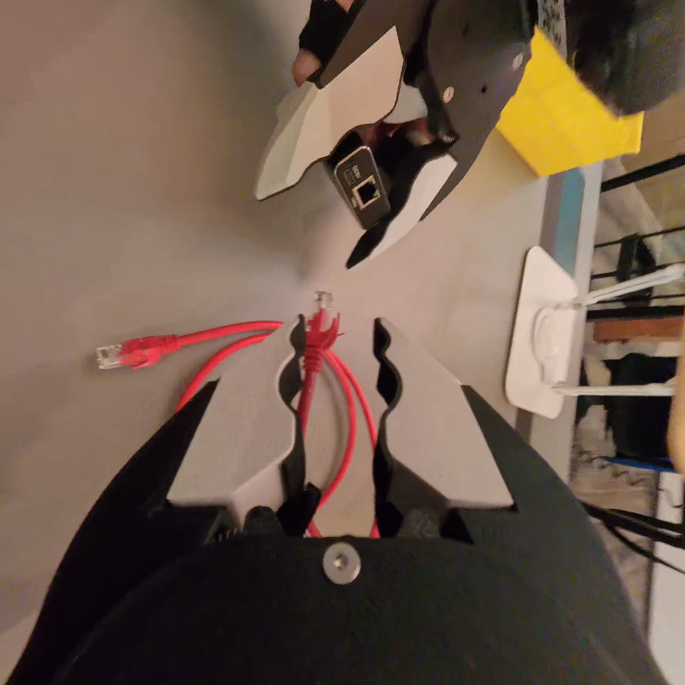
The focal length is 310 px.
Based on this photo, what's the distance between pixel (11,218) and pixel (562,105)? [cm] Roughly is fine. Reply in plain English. Straight-line distance, pixel (11,218) to pixel (562,105): 48 centimetres.
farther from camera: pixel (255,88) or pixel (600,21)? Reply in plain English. For pixel (255,88) versus pixel (600,21), the deeper object is pixel (255,88).
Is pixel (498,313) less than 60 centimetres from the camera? Yep
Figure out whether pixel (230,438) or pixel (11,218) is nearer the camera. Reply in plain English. Comparing pixel (11,218) and pixel (230,438), the smaller distance from the camera belongs to pixel (230,438).
